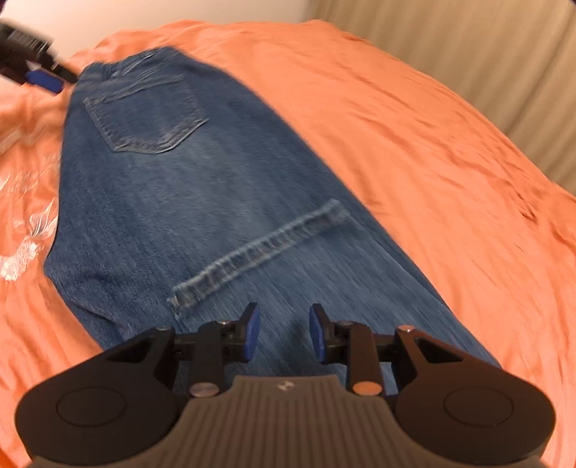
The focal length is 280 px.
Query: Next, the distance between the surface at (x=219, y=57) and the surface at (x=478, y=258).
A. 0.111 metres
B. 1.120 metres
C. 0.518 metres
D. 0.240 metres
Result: C
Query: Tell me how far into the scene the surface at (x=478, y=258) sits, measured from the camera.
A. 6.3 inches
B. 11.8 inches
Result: B
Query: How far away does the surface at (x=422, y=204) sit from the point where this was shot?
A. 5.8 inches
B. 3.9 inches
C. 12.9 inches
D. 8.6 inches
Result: C
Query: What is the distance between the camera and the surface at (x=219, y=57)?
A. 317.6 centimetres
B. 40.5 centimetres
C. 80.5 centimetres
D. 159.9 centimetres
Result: B
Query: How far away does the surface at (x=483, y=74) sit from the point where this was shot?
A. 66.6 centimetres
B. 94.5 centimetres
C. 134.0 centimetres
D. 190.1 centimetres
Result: B
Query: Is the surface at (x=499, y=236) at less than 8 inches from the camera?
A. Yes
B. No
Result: B
